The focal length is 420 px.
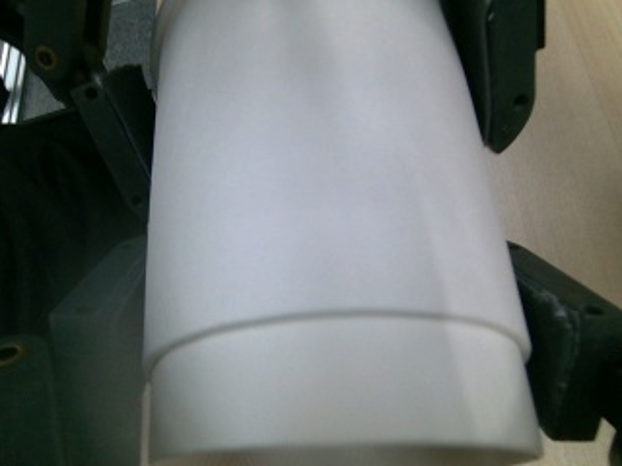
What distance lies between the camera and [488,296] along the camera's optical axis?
0.207ft

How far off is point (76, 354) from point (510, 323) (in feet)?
0.208

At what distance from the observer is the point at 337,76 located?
0.064 meters

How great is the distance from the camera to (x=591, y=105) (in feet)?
0.574

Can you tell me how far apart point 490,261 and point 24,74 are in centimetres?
121.3

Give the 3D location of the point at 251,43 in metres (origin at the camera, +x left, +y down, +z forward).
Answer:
(0.010, -0.031, 0.067)

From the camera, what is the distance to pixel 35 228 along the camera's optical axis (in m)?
0.213

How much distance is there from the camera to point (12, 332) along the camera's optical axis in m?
0.192

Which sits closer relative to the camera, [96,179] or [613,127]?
[613,127]

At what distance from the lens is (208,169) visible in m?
0.063

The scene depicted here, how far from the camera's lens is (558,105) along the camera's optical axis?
0.579ft

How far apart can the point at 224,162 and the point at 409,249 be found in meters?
0.029

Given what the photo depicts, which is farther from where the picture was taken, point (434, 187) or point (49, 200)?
point (49, 200)

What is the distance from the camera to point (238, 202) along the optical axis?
59mm

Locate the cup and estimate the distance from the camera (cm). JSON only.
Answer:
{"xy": [321, 224], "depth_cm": 5.7}

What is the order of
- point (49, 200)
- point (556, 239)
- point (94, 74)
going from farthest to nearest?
point (49, 200)
point (556, 239)
point (94, 74)

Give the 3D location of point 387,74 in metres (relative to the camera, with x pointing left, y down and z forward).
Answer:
(-0.012, -0.025, 0.066)

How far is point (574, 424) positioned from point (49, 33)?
0.120 m
